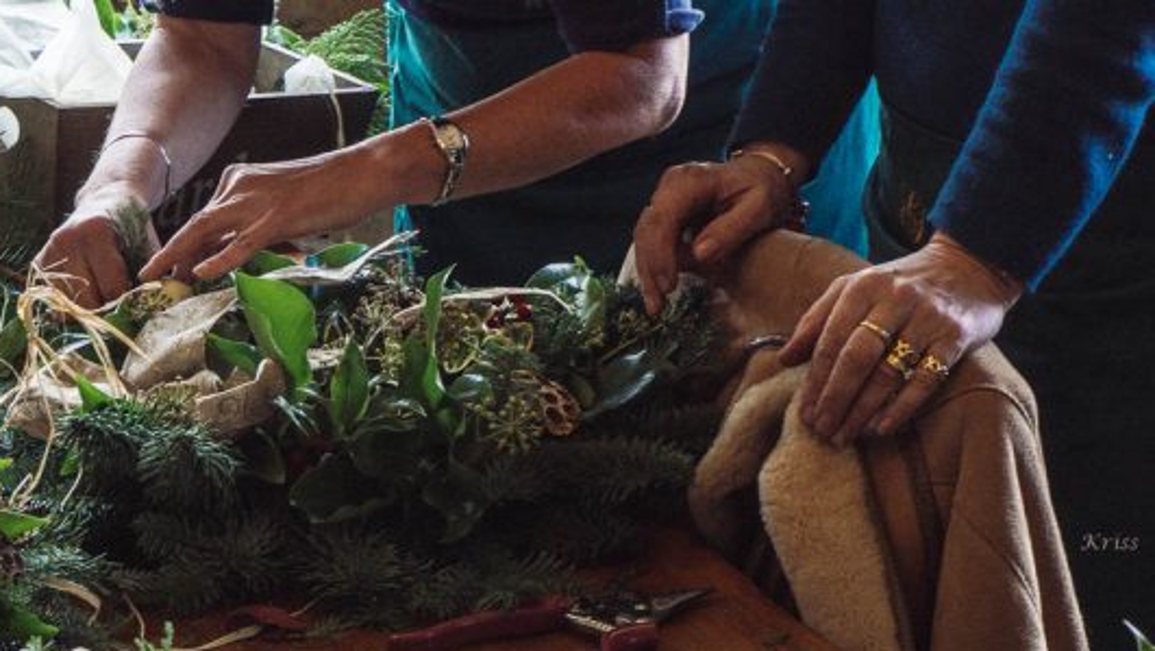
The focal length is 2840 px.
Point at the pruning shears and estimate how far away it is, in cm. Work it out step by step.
Pixel: (555, 615)
Edges: (386, 645), (708, 593)
Size in pixels = sqrt((708 - 386)**2 + (645 - 593)**2) = 326 px
Real size ~ 20.3 cm
Distance from the camera = focal length * real size / size in pixels = 2840 * 20.3 / 326 = 176.8 cm
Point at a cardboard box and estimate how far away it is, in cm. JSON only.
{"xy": [79, 133], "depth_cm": 239.9}
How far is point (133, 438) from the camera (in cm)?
179.9
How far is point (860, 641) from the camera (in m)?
1.754
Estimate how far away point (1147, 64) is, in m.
1.895
